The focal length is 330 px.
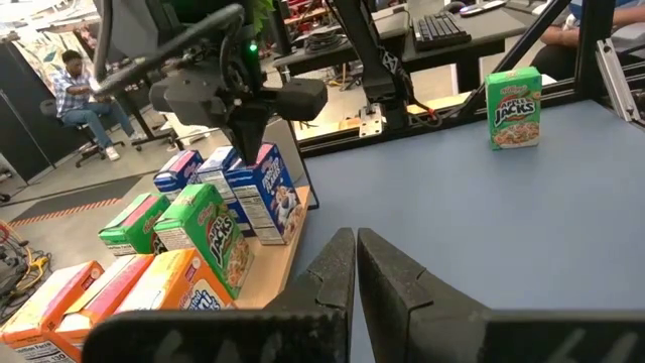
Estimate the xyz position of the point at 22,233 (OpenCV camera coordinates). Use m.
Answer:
(-2.751, 0.444, 2.939)

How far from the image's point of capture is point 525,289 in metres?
0.34

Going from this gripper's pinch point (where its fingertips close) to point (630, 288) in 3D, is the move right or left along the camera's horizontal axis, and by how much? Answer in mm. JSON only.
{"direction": "right", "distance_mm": 281}

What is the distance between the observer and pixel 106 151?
3.79m

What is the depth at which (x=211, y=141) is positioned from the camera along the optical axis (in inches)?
142.13

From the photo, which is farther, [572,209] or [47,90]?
[47,90]

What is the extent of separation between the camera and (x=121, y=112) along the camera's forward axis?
388.3 centimetres

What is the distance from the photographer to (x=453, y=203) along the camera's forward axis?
480 mm

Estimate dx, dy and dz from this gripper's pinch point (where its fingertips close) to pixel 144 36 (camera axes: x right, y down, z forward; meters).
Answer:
(-0.140, -0.126, 0.124)

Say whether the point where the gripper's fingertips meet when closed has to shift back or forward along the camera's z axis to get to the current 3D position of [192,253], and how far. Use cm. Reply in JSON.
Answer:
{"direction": "forward", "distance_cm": 16.5}

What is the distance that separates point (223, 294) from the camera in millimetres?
298

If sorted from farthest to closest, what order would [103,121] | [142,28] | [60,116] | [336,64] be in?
[103,121] → [60,116] → [336,64] → [142,28]

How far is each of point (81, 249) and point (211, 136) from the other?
1760 millimetres

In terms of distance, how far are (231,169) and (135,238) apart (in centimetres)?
13.1

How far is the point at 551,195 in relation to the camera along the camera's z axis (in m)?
0.44

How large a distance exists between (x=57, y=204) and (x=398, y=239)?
4.06 meters

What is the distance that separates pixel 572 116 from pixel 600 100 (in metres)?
0.07

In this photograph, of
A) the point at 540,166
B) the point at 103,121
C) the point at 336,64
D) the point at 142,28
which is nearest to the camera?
the point at 142,28

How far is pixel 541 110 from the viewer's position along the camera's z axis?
62.5cm

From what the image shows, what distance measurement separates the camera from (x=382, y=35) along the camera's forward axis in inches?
39.67

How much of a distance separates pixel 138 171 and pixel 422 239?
3664 millimetres

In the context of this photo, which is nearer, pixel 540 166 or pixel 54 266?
pixel 540 166

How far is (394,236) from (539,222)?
18.0cm

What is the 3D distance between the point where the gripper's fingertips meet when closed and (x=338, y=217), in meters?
0.42

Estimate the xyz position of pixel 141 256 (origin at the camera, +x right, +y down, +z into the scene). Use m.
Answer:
(-0.161, 0.063, 0.285)

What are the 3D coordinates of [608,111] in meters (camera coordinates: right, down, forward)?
(0.492, -0.127, 0.562)
